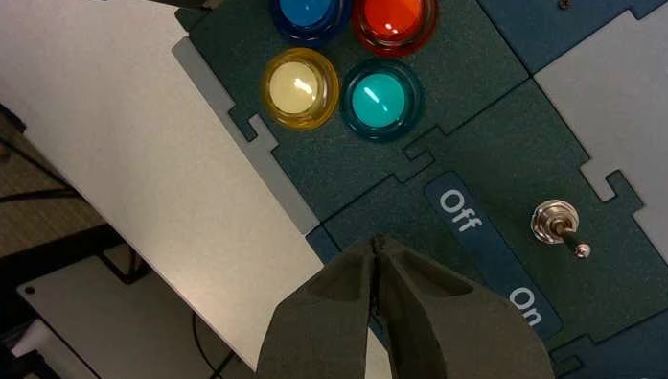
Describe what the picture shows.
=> A dark gripper hovers over a panel of interlocking tiles with four colourful round buttons and a metal toggle switch beside an Off/On label, on a pale tabletop.
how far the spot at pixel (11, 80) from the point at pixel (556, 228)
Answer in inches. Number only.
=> 14.3
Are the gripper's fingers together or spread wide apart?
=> The gripper's fingers are close together.
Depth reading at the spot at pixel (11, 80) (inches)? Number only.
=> 11.8
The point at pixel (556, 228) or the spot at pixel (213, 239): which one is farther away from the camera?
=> spot at pixel (213, 239)
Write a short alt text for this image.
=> Gripper above a button and switch panel
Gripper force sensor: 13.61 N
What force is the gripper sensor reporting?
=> The gripper force sensor reports 13.61 N.
